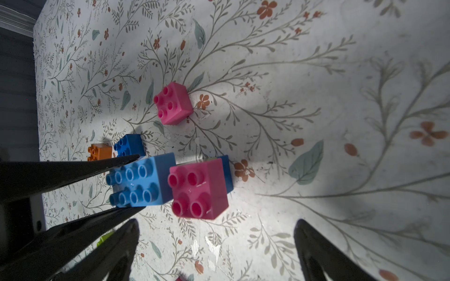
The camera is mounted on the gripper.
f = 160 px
Input: How far does the hand need to go straight ahead to be even with the dark blue lego brick near (129, 145), in inches? Reply in plain English.
Output: Measured along the approach axis, the fingertips are short of the dark blue lego brick near (129, 145) by 4.5 in.
Input: If the jaws kept going straight ahead, would they pass within 2 in of the pink brick near (172, 101)? Yes or no?
Output: no
Input: gripper to the dark blue lego brick near (129, 145): go left or go right? Reply in plain English.
Output: To grasp the dark blue lego brick near (129, 145), the jaws have to slide left.
Input: What distance along the pointing axis separates the jaws from the pink brick near (172, 101), in inches? Reply in plain English.
Output: Counting only the direction the gripper points, the pink brick near (172, 101) is ahead of the jaw tips by 3.5 in.
